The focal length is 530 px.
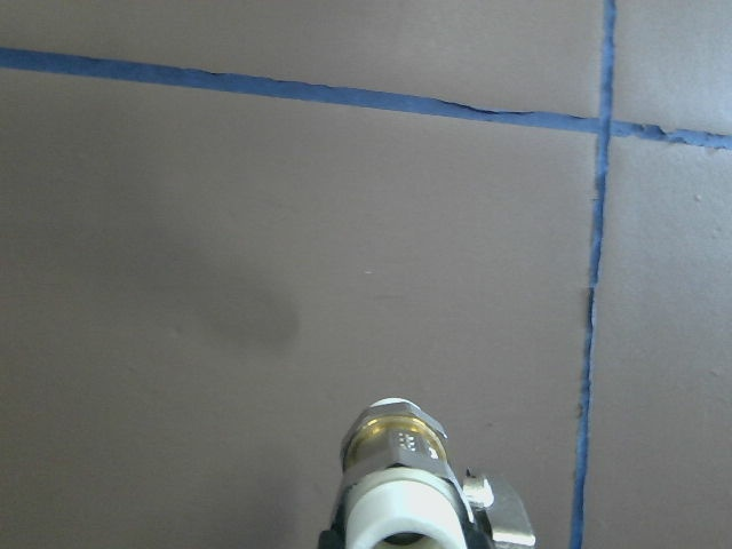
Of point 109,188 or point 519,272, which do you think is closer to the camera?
point 109,188

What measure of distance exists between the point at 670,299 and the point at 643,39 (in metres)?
0.165

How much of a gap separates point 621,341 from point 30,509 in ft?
1.141

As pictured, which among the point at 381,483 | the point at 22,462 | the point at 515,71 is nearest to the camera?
the point at 381,483

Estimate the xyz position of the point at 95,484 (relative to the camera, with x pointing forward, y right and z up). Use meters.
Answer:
(0.282, -0.144, -0.110)

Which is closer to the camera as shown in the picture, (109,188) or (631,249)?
(109,188)

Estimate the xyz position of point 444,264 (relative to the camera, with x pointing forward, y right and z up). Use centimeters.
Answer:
(31.3, 4.6, 0.8)

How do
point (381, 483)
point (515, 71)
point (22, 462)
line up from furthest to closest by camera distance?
point (515, 71)
point (22, 462)
point (381, 483)

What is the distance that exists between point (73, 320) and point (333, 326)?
0.453 feet

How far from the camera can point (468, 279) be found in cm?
31.5

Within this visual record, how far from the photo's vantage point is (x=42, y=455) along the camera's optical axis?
278 mm

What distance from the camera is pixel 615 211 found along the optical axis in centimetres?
33.0

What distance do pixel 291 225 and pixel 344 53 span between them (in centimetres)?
10.4

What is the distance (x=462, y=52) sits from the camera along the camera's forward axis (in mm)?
316

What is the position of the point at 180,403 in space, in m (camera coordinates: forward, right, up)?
(0.289, -0.101, -0.068)

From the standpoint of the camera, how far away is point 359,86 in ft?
1.005

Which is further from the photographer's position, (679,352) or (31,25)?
(679,352)

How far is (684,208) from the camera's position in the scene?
1.107 feet

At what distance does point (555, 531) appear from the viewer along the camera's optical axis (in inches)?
12.62

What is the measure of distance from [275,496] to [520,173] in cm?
23.6

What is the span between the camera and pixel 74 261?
0.282 m

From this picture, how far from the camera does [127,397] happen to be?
0.935ft

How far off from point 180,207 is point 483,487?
20.8cm
